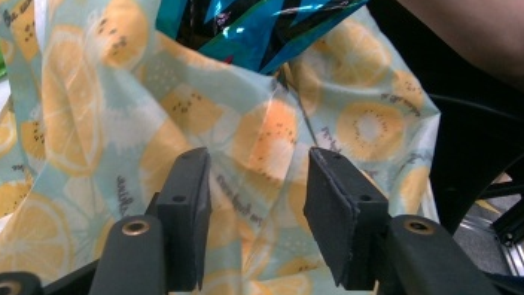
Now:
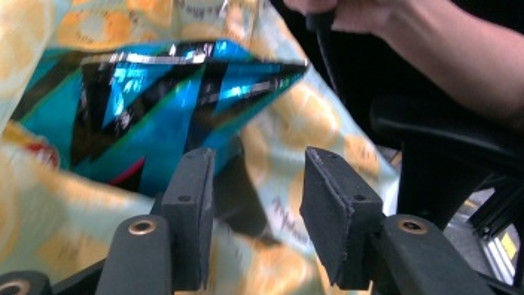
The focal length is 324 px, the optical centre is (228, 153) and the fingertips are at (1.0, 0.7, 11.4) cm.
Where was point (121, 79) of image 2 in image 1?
out of view
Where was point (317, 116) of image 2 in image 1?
[370, 53]
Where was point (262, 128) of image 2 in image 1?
[315, 68]
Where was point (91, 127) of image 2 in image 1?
[195, 23]
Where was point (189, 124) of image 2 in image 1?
[272, 31]
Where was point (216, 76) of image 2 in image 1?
out of view
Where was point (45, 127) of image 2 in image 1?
[157, 20]
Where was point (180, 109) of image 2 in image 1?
[267, 15]
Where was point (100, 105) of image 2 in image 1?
[204, 4]
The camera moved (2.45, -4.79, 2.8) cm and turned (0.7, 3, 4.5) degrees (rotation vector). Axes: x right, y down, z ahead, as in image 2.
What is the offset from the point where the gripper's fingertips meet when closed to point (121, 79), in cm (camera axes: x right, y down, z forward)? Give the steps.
In image 1: out of view, so can't triangulate
Estimated depth ~ 12.7 cm
Right of the camera = (x - centre x) * depth / focal length = (121 - 228) * 12.7 / 324 = -4.2 cm
Down from the camera = (y - centre y) * depth / focal length = (79 - 153) * 12.7 / 324 = -2.9 cm
Offset = (right, down, depth) - fingertips = (-4.2, -2.9, 12.7) - (1.0, 0.7, 11.4) = (-5.2, -3.6, 1.3) cm
Between the fingers? no
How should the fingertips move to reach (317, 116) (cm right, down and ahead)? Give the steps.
In image 1: (370, 53)
Lens distortion: small
Corrected for the turn = (370, 53) rotated by (-0.7, -3, -4.5) degrees = (342, 49)
Disparity in y = 49 - 116 = -67 px
Pixels from centre = 49 - 153 = -104 px
Depth = (focal length * move down - pixels from centre * move ahead) / disparity = (324 * (-4.79) - (-104) * 2.8) / (-67) = (-1551.96 - (-291.2)) / (-67) = -1260.76 / (-67) = 18.8 cm
Right of the camera = (x - centre x) * depth / focal length = (317 - 228) * 18.8 / 324 = 5.2 cm
Down from the camera = (y - centre y) * depth / focal length = (116 - 153) * 18.8 / 324 = -2.1 cm
Offset = (right, down, depth) - fingertips = (5.2, -2.1, 18.8) - (1.0, 0.7, 11.4) = (4.2, -2.8, 7.4) cm
Between the fingers? no
